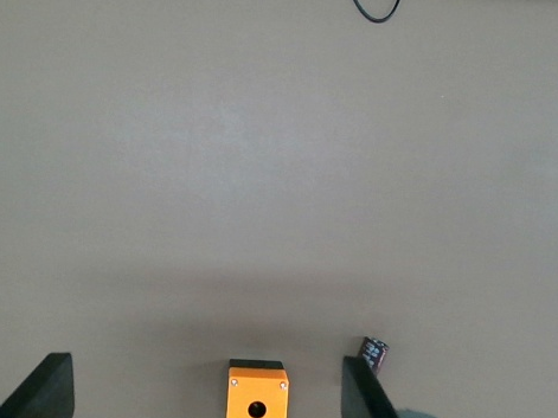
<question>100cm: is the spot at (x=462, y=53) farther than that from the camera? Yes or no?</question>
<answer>No</answer>
